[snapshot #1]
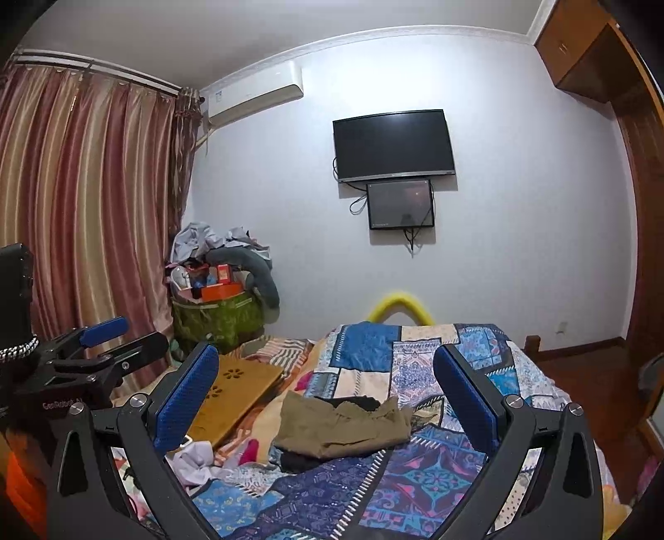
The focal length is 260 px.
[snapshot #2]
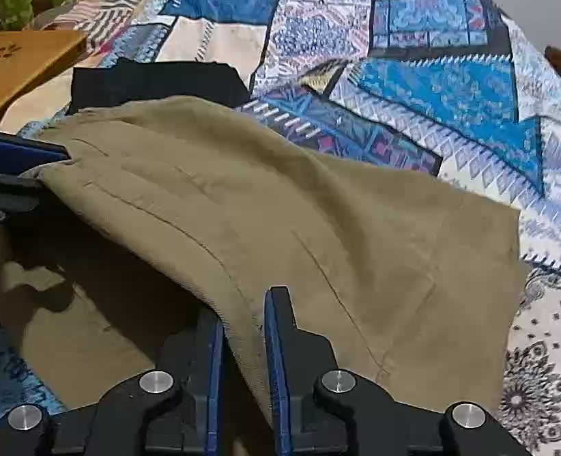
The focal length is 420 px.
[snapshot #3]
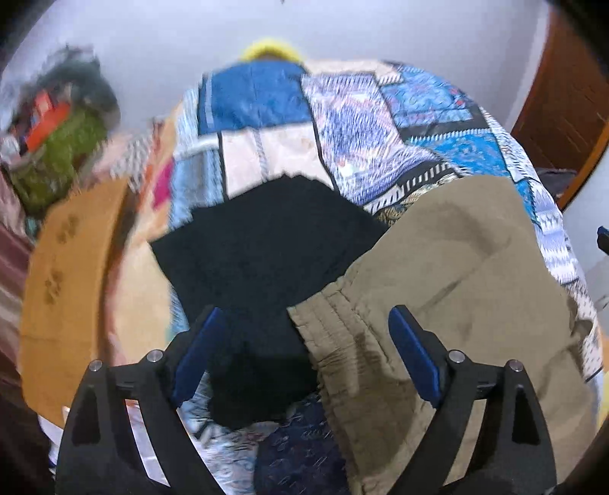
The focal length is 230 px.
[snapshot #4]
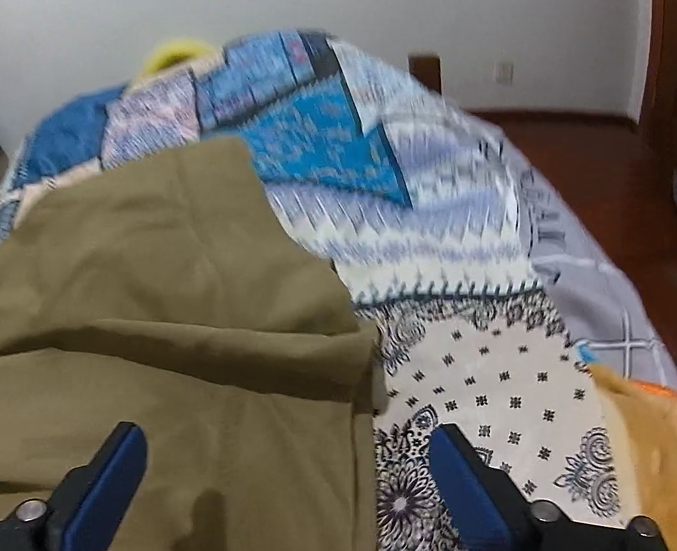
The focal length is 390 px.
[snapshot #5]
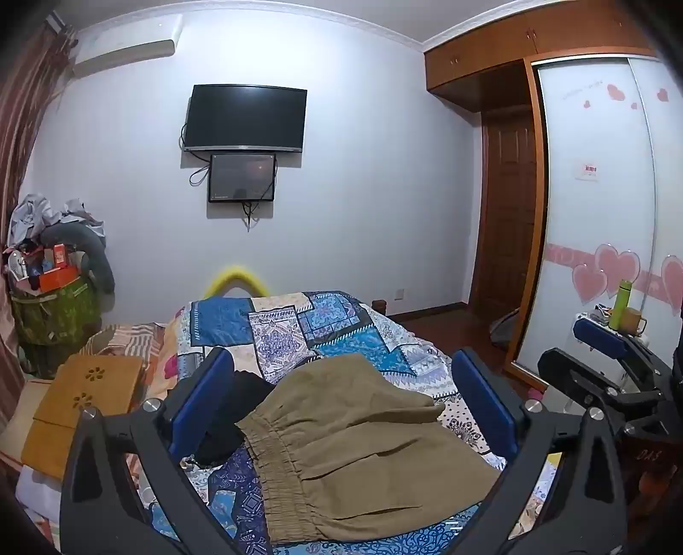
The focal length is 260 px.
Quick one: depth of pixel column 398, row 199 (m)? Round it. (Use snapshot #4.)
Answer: Approximately 0.4 metres
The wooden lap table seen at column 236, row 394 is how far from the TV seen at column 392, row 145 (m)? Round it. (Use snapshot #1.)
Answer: Approximately 1.5 metres
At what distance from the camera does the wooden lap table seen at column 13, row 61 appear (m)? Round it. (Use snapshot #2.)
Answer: Approximately 0.7 metres
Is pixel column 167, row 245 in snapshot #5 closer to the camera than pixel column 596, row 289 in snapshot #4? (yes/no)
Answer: No
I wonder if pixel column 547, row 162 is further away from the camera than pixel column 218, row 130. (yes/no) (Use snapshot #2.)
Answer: Yes
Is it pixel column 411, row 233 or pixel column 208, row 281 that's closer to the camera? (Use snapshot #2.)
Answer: Pixel column 208, row 281
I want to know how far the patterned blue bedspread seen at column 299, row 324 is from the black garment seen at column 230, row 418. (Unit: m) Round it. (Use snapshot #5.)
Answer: Approximately 0.4 metres
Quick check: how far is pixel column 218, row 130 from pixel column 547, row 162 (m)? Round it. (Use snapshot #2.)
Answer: Approximately 0.4 metres
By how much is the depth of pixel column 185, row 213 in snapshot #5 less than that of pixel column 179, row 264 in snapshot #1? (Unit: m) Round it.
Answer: 0.4 metres
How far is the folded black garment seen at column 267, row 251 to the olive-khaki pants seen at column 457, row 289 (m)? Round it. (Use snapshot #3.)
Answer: Approximately 0.2 metres
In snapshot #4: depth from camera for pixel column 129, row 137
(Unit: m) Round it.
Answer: Approximately 0.6 metres
